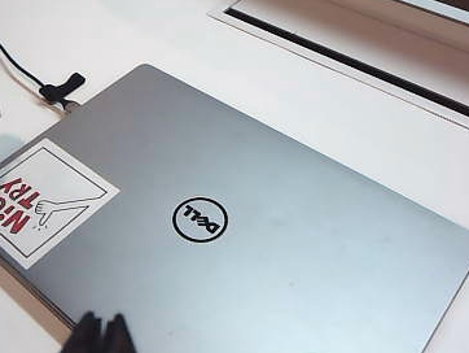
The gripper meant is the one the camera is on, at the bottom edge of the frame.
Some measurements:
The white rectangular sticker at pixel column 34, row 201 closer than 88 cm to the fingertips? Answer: Yes
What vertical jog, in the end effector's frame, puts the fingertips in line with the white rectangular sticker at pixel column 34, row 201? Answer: Down 21.2 cm
